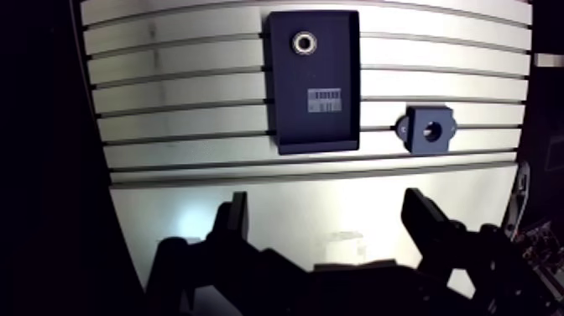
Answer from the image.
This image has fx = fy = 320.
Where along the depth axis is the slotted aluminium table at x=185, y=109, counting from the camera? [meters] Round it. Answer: The distance between the lens and the slotted aluminium table at x=185, y=109 is 0.48 m.
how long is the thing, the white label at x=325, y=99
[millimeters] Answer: End to end, the white label at x=325, y=99 spans about 52 mm.
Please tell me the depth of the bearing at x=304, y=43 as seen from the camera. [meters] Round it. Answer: Seen from the camera, the bearing at x=304, y=43 lies at a depth of 0.44 m.
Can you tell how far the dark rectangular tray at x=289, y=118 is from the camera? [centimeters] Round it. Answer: The dark rectangular tray at x=289, y=118 sits 48 cm from the camera.
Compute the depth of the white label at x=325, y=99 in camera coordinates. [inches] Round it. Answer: Looking through the camera, the white label at x=325, y=99 is about 19 in away.
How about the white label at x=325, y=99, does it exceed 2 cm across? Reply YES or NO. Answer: YES
